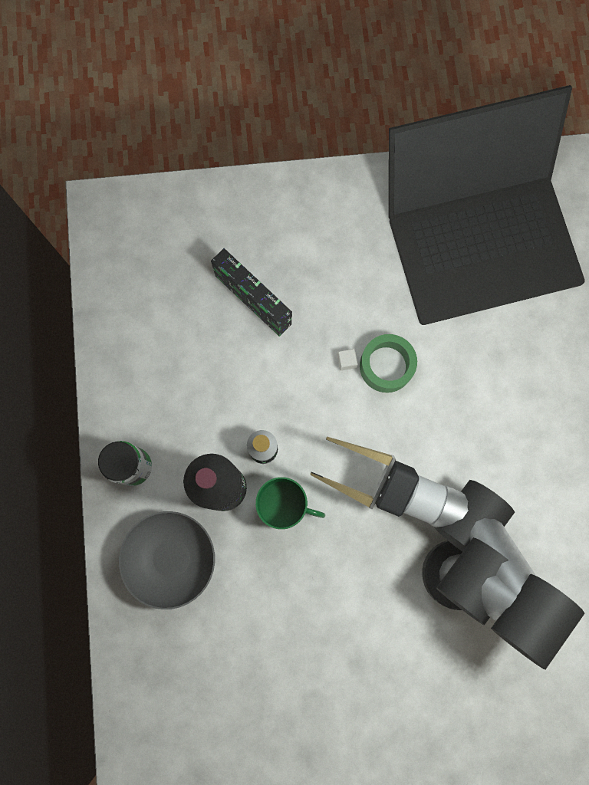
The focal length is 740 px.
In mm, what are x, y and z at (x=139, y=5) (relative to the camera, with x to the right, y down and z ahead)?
(-494, -1237, 2373)

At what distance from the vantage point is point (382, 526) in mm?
1402

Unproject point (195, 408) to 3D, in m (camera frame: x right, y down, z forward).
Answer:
(-0.191, 0.030, 1.438)

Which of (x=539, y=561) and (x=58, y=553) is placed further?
(x=58, y=553)

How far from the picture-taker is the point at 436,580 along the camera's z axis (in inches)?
53.19

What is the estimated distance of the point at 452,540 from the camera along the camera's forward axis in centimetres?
129.4

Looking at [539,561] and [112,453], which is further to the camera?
[539,561]

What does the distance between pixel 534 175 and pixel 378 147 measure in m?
0.89

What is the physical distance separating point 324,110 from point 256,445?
4.622ft

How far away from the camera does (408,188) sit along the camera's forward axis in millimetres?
1443

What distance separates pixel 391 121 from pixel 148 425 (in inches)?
54.74

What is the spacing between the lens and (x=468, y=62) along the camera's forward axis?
2347mm

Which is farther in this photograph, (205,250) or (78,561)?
(78,561)

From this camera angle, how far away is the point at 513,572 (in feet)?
3.81

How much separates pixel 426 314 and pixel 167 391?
0.53 m

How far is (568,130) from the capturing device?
2.31m

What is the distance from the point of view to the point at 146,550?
138.4cm

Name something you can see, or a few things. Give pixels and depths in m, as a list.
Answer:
- cube [347, 359]: 1.423 m
- laptop [481, 206]: 1.501 m
